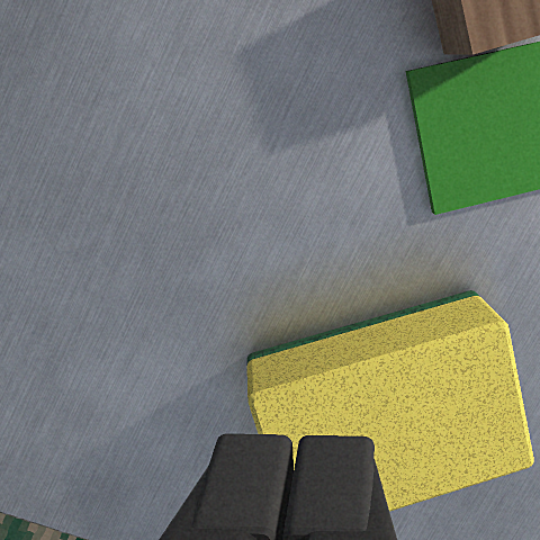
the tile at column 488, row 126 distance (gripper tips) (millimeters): 215
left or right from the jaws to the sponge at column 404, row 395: right
